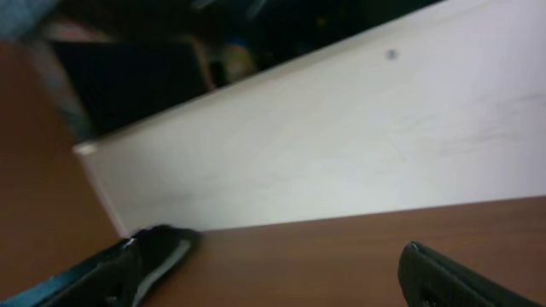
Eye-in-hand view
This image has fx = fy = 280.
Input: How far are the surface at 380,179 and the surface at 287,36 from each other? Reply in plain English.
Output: Straight-line distance, the surface at 380,179 to the surface at 287,36: 391 mm.
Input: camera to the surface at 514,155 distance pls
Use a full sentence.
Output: Seen from the camera, the surface at 514,155 lies at a depth of 510 mm.
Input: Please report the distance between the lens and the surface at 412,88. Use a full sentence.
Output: From the lens, the surface at 412,88 is about 537 mm away.
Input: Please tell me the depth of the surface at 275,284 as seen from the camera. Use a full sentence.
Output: In this image, the depth of the surface at 275,284 is roughly 530 mm.
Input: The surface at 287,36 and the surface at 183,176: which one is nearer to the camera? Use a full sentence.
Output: When the surface at 287,36 and the surface at 183,176 are compared by distance to the camera, the closer is the surface at 287,36.
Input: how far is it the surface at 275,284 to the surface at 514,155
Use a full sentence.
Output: The estimated distance from the surface at 514,155 to the surface at 275,284 is 508 mm.
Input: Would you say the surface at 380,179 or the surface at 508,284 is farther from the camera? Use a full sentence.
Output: In this photo, of the surface at 380,179 and the surface at 508,284, the more distant one is the surface at 380,179.
